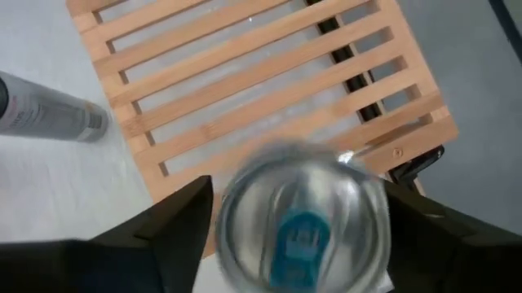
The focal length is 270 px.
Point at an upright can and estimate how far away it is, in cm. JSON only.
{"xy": [302, 216], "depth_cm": 8.0}
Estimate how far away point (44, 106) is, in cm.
24.9
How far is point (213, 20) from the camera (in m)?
0.217
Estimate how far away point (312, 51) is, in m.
0.220
